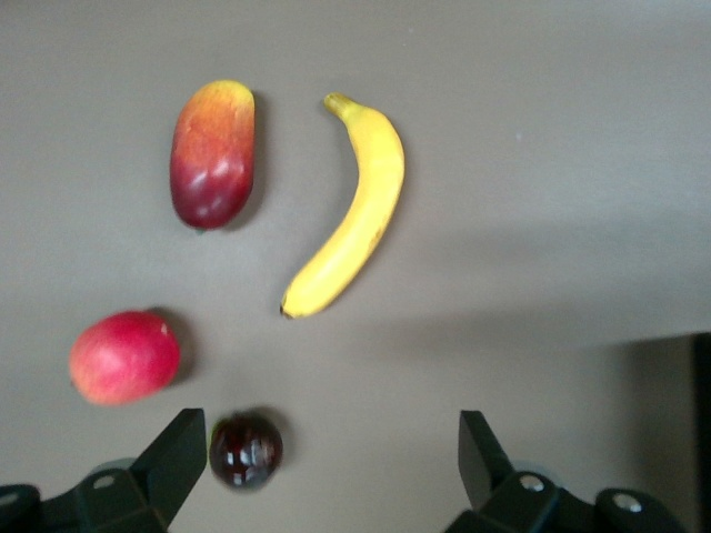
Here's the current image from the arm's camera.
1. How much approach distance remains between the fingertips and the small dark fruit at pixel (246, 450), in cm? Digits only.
16.9
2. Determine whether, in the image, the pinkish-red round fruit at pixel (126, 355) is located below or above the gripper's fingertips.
above
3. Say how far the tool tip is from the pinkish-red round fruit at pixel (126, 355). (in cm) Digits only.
23.9
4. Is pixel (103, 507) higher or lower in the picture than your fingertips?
lower
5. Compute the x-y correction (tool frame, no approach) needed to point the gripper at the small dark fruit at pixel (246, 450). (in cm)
left 8.0 / down 9.6
